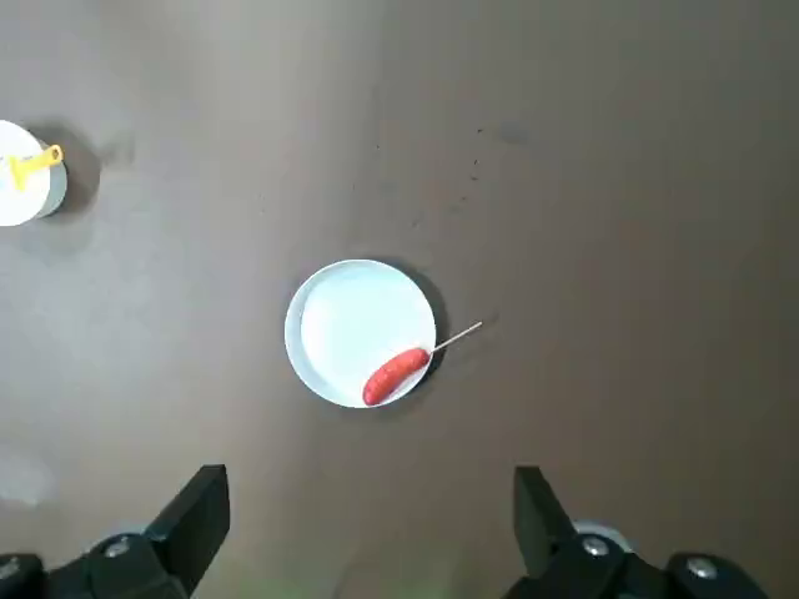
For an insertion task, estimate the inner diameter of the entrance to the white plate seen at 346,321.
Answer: 6.7 inches
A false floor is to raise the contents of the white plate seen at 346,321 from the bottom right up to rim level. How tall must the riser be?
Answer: 0.5 inches
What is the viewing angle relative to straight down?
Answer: 7 deg
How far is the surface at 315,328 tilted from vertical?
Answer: 88 deg
